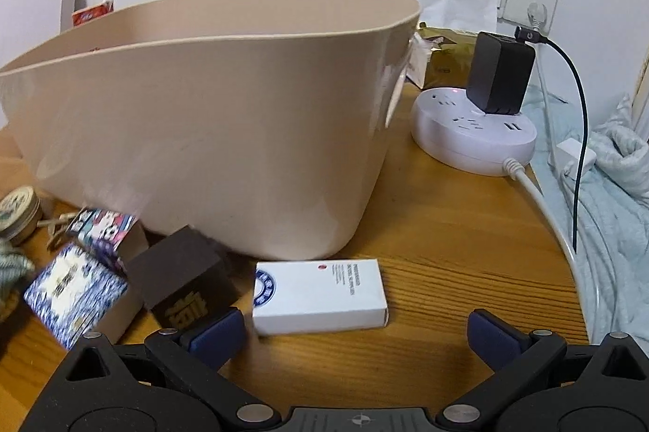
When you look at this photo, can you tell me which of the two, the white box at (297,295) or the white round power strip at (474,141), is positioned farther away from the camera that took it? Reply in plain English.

Between the white box at (297,295) and the white round power strip at (474,141), the more distant from the lens is the white round power strip.

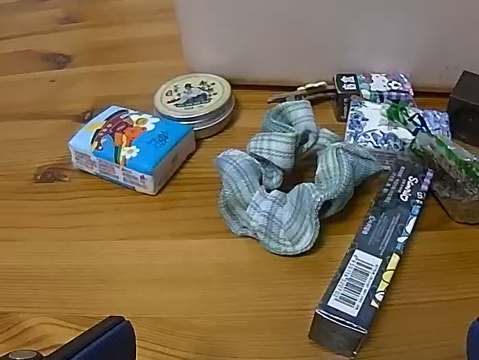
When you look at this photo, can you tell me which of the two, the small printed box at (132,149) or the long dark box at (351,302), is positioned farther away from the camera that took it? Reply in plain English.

Between the small printed box at (132,149) and the long dark box at (351,302), the more distant from the lens is the small printed box.

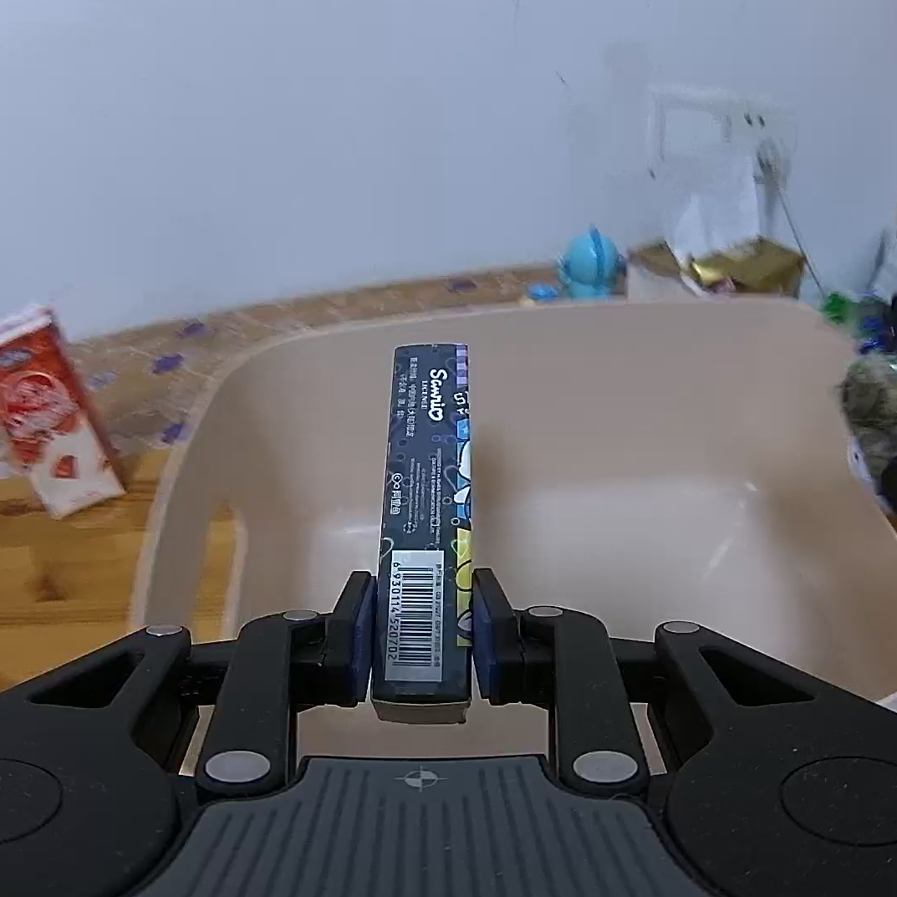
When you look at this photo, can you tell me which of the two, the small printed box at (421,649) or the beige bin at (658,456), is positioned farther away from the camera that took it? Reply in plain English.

Between the small printed box at (421,649) and the beige bin at (658,456), the more distant from the lens is the beige bin.

